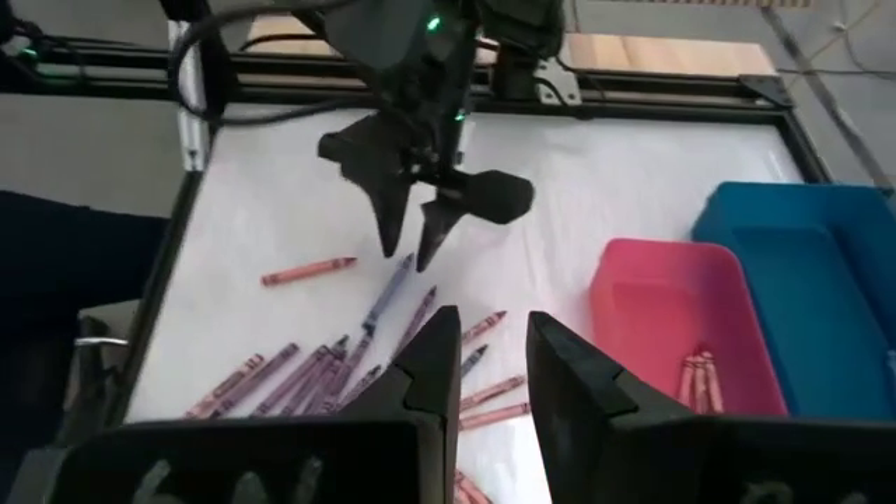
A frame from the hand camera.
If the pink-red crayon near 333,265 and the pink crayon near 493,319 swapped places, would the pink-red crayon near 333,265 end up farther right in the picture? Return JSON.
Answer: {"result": "yes"}
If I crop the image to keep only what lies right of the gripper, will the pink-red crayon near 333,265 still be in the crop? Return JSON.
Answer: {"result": "no"}
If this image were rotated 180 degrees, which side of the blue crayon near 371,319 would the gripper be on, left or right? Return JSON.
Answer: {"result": "left"}
